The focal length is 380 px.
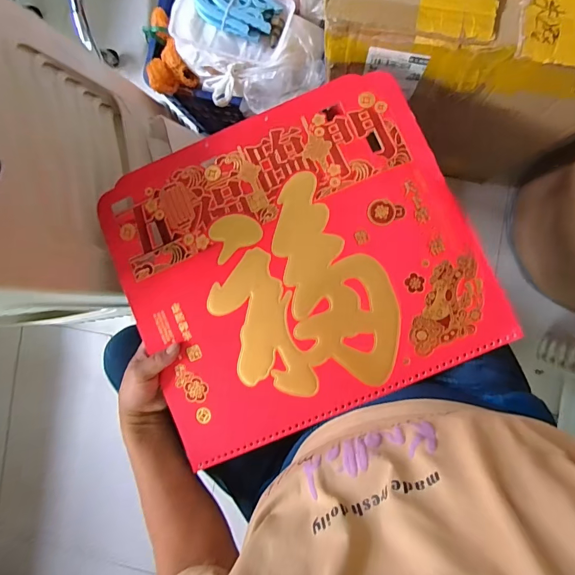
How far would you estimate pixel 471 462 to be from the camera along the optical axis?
10.85 inches

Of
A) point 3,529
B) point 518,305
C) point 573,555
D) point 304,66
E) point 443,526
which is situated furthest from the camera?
point 3,529

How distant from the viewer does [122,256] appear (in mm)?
487

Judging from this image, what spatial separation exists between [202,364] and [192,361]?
0.012 m

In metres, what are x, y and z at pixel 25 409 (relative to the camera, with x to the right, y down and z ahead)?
(-0.746, 0.347, 1.108)

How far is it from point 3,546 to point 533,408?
4.776 feet

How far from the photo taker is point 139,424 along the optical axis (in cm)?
47.1

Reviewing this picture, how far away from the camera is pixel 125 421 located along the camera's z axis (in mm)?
472

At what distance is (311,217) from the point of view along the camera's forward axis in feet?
1.488

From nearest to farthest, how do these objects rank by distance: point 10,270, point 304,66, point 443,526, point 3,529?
1. point 443,526
2. point 10,270
3. point 304,66
4. point 3,529

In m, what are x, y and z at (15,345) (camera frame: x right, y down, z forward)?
(-0.731, 0.156, 1.043)

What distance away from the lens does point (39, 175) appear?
0.426m

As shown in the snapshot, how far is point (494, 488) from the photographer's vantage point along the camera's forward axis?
9.83 inches

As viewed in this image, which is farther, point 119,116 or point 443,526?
point 119,116

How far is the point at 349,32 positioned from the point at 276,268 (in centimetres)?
29.4

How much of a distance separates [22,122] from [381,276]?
0.433 meters

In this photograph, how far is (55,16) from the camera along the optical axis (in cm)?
107.2

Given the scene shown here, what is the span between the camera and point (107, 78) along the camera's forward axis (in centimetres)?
59.2

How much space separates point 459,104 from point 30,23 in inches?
22.63

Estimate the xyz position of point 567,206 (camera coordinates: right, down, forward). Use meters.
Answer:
(0.495, -0.144, 0.665)

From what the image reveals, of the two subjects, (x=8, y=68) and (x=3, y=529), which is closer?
(x=8, y=68)

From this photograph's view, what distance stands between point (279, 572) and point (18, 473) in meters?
1.208

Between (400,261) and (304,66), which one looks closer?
(400,261)
